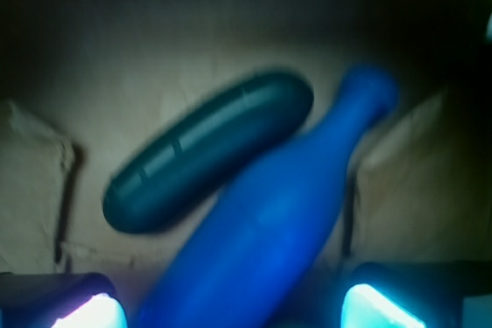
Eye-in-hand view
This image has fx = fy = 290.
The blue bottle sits seven centimetres from the camera.
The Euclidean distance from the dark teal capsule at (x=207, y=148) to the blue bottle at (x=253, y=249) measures three centimetres.
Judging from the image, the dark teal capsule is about seven centimetres long.
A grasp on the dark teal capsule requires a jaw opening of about two centimetres.
